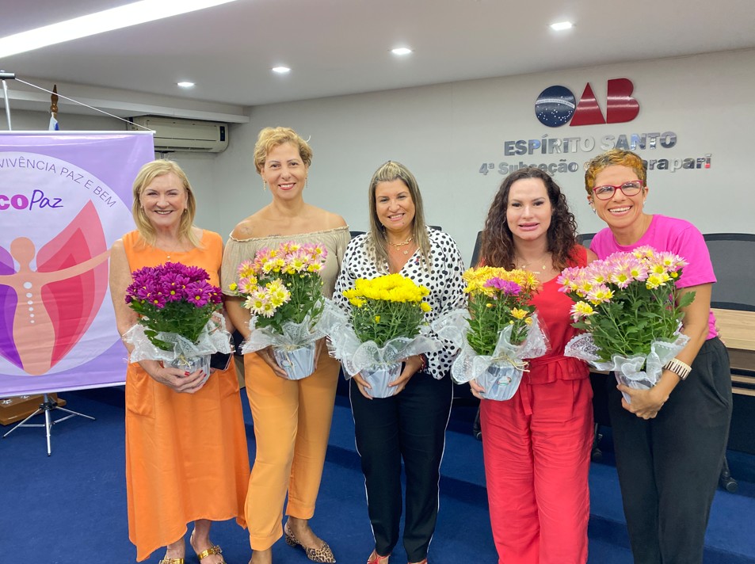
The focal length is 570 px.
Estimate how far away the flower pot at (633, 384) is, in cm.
150.5
